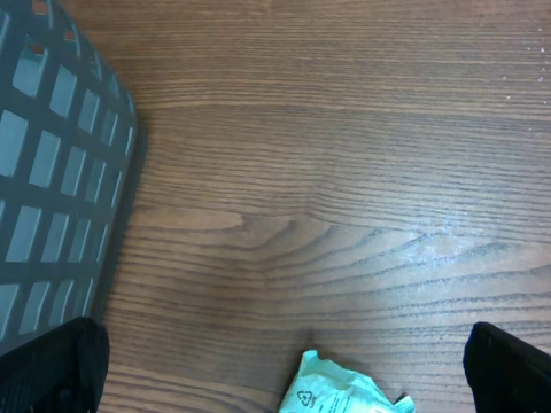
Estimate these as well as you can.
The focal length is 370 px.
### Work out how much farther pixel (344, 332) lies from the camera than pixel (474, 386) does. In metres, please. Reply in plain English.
The front-to-back separation from pixel (474, 386) back to pixel (344, 332) is 0.169 m.

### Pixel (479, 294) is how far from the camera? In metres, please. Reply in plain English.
In camera coordinates, pixel (479, 294) has a depth of 0.249 m.

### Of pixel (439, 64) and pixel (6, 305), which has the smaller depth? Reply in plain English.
Checking pixel (439, 64) against pixel (6, 305), the one with less depth is pixel (6, 305).

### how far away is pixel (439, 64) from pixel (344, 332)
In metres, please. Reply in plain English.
Pixel (344, 332) and pixel (439, 64) sit about 0.212 m from each other.

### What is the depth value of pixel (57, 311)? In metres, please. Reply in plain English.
The distance between the lens and pixel (57, 311) is 0.210 m.

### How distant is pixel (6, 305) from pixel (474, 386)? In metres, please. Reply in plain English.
Pixel (474, 386) and pixel (6, 305) are 0.189 m apart.

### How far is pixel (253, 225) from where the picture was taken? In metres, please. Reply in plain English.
The distance from the camera to pixel (253, 225) comes out to 0.281 m.

